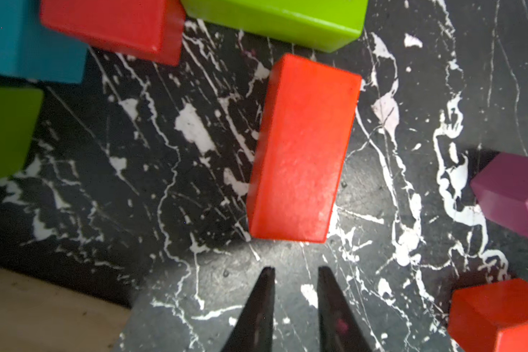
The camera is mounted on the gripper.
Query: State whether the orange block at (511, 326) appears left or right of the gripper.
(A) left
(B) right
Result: B
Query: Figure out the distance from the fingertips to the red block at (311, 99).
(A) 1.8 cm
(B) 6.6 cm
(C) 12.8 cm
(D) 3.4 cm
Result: B
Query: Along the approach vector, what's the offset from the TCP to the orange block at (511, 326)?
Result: 1.1 cm
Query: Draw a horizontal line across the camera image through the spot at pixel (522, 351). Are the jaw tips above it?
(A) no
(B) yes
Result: B
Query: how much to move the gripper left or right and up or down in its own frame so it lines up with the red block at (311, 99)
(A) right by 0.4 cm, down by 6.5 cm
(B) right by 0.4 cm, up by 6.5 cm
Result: B
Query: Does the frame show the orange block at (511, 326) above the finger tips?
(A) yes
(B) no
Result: B
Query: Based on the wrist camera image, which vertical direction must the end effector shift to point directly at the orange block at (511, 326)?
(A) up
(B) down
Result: B
